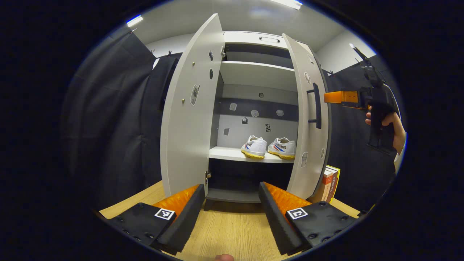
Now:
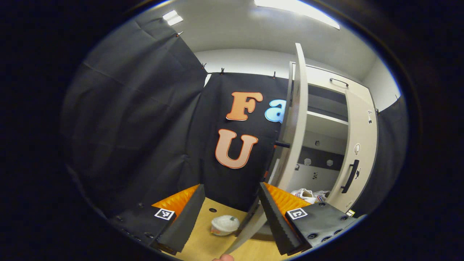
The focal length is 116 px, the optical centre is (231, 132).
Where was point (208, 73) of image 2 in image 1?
[156, 58]
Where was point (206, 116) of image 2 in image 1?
[154, 95]
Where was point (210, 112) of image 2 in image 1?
[158, 90]
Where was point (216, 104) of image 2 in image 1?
[163, 82]
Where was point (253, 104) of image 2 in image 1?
hidden
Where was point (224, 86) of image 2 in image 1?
[171, 65]
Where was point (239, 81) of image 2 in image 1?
hidden
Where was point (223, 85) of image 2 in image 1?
[170, 65]
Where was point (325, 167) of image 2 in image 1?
[276, 118]
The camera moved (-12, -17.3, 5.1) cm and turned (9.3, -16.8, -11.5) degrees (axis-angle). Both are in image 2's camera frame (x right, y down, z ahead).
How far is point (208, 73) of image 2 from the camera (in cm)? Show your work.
Same point in image 1: (156, 58)
Lens distortion: too large to triangulate
Estimated depth: about 118.2 cm
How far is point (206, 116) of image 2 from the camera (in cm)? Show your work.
Same point in image 1: (154, 95)
Lens distortion: too large to triangulate
Estimated depth: about 99.5 cm
